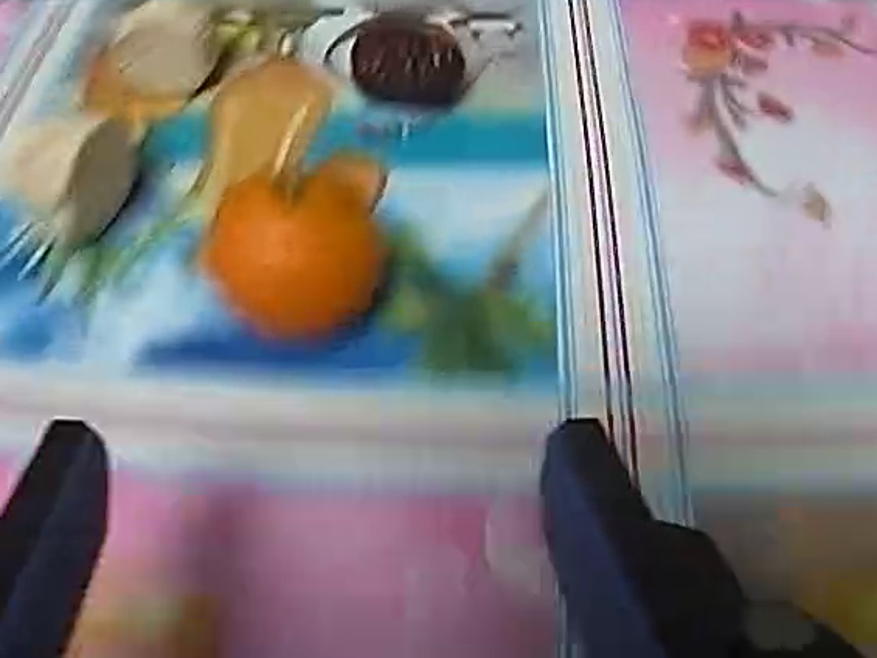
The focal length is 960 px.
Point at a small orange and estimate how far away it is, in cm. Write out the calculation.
Pixel: (292, 253)
Endpoints: (204, 262), (385, 252)
Apparent size = sqrt((385 - 204)^2 + (262 - 252)^2) = 181 px
Real size: about 3.1 cm
Distance from the camera = focal length * real size / apparent size = 960 * 3.1 / 181 = 16.4 cm
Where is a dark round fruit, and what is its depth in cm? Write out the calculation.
Pixel: (404, 58)
Endpoints: (351, 52), (468, 69)
Apparent size = sqrt((468 - 351)^2 + (69 - 52)^2) = 118 px
Real size: about 2.7 cm
Distance from the camera = focal length * real size / apparent size = 960 * 2.7 / 118 = 22.0 cm
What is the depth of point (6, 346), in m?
0.176
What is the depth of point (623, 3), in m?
0.233
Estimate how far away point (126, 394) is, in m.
0.165
